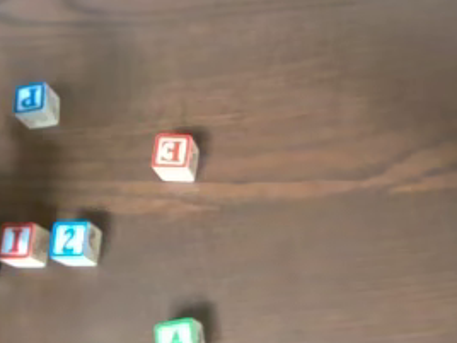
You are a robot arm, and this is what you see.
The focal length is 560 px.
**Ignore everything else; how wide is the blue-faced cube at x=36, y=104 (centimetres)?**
approximately 3.8 centimetres

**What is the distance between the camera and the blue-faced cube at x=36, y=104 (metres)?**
approximately 0.496 metres

